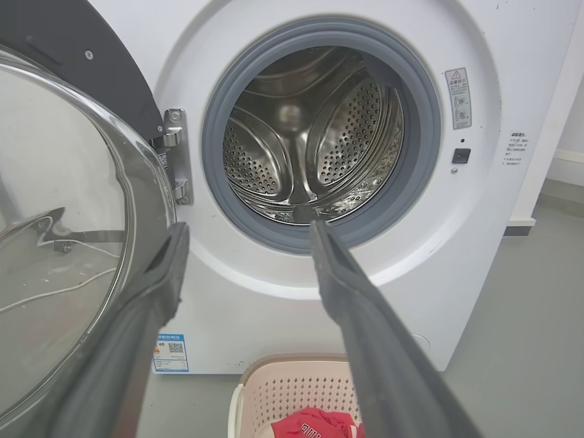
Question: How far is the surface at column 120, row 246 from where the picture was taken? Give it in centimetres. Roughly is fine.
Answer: 31cm

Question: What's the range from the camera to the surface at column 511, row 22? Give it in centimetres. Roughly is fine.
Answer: 39cm

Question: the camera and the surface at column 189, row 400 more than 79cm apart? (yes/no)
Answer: no

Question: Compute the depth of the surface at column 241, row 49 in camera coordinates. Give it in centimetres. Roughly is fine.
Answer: 38cm

